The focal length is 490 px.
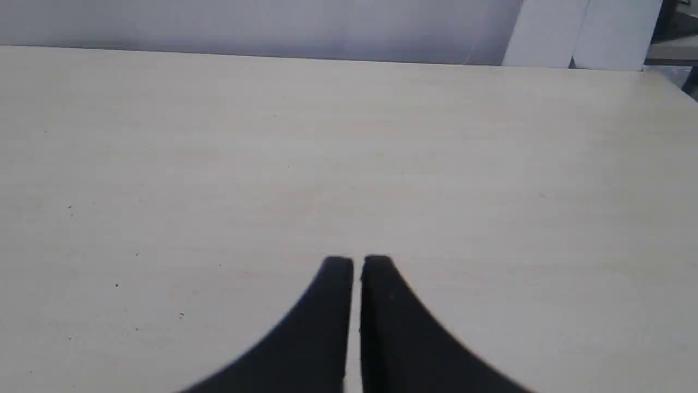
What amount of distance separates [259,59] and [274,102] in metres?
0.132

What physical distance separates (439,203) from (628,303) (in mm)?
160

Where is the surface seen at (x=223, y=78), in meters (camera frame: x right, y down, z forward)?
(-0.158, -0.134, 0.613)

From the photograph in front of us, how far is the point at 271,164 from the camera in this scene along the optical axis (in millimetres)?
463

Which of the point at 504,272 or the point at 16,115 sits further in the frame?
the point at 16,115

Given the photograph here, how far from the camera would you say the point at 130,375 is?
0.277m

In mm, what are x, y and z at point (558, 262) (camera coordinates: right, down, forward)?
(162, 60, 380)

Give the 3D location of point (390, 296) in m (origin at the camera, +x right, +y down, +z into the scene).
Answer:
(0.008, 0.021, 0.094)

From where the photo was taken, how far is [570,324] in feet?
1.085

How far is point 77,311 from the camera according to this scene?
31.0 centimetres

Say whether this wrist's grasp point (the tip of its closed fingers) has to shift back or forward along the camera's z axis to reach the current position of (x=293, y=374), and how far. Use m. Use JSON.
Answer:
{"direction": "back", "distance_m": 0.055}

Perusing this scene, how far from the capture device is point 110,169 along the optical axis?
43.6 centimetres

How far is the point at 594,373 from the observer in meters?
0.300

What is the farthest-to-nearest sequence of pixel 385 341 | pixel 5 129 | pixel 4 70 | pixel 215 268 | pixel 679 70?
pixel 679 70 → pixel 4 70 → pixel 5 129 → pixel 215 268 → pixel 385 341

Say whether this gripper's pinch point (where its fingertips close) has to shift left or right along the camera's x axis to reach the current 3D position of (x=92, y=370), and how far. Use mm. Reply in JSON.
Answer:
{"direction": "left", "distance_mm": 147}

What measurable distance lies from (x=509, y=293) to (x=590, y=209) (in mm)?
149

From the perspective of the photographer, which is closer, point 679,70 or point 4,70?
point 4,70

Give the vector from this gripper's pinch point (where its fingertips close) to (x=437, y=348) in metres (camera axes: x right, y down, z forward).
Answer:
(0.011, -0.001, -0.045)

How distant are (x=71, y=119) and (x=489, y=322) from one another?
446 millimetres

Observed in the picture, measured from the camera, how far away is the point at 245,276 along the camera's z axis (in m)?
0.344

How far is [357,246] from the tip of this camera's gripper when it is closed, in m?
0.258

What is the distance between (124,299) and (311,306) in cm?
27.5

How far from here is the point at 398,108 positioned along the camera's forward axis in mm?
581

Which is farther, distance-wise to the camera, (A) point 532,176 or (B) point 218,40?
(B) point 218,40

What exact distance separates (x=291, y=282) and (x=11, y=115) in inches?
14.51

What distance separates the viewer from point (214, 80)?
0.605 meters

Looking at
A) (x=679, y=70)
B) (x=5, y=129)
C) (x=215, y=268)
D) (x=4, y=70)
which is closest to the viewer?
(x=215, y=268)
